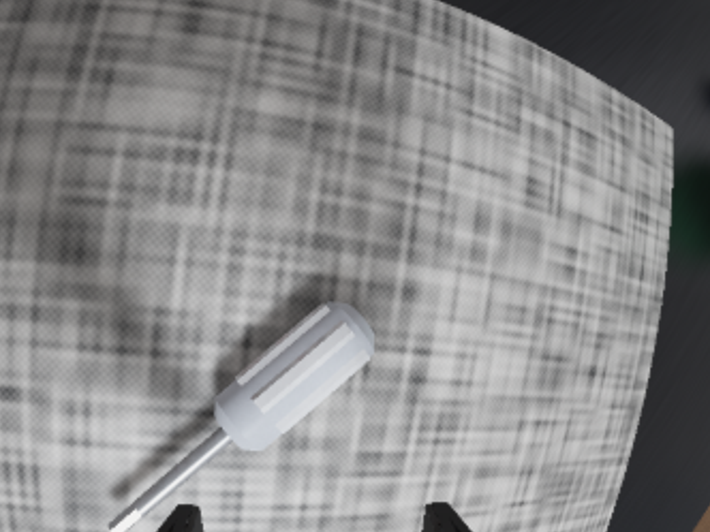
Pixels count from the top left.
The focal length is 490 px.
Input: Who's farther from the camera here, the screwdriver located at (x=270, y=396) or point (x=629, y=13)? Tell me briefly.
Output: Point (x=629, y=13) is the more distant one.
Input: Camera-to-point (x=456, y=95) range, in metres? Tell me briefly.
Output: I'd say 0.144 m.
Input: Say the depth of point (x=180, y=124). Measure in metres. Tell me briefly.
Output: Roughly 0.115 m.
Input: I want the depth gap: how far behind point (x=1, y=184) is point (x=629, y=37), in metres? Tell me briefly.
Output: Just about 0.079 m.
Input: the depth at point (x=266, y=195), in metres? Tell me briefly.
Output: About 0.123 m from the camera.
